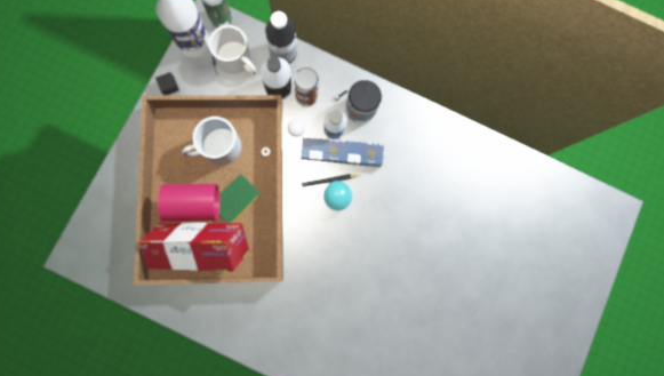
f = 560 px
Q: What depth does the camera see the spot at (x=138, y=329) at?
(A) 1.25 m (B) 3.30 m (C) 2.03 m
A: (C)
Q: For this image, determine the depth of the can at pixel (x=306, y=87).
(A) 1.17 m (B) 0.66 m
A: (A)
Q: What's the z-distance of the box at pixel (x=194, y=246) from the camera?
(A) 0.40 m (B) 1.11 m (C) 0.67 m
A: (B)
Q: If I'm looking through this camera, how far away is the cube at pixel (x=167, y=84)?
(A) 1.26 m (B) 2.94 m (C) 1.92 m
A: (A)
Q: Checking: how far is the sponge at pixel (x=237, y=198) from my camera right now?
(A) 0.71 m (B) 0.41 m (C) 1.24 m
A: (C)
